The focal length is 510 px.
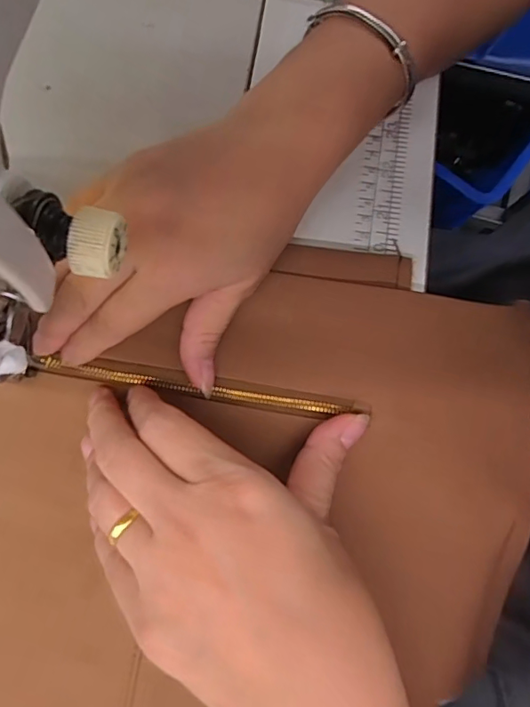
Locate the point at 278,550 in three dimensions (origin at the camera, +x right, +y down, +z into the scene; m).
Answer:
(0.004, 0.070, 0.192)

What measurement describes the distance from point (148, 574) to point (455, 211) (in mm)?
723

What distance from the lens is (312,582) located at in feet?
0.626

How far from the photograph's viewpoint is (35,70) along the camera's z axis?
0.922 feet

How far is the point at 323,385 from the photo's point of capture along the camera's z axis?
26.2 centimetres

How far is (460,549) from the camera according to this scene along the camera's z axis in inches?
10.16

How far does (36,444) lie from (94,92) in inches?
8.08

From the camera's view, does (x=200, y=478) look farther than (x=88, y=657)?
No

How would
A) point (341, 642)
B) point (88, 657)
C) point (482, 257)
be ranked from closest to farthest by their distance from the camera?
1. point (341, 642)
2. point (88, 657)
3. point (482, 257)

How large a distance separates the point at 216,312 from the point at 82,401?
83mm

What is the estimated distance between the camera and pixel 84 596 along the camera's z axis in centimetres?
24.6

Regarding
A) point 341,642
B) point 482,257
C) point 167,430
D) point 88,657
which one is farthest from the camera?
point 482,257

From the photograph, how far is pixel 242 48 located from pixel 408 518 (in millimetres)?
281

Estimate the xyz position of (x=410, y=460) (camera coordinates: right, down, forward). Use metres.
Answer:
(0.069, 0.050, 0.259)

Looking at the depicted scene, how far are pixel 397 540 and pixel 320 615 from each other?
8.1cm

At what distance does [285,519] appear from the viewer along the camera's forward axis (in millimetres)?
197

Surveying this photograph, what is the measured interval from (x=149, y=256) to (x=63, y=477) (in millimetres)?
123

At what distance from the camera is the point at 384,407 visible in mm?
259

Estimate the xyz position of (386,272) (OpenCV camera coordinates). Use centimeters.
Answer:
(6.4, -4.5, 27.4)

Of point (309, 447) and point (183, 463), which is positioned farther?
point (309, 447)

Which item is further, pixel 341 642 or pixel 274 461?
pixel 274 461

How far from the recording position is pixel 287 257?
27.1 cm

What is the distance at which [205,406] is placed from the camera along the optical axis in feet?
0.847
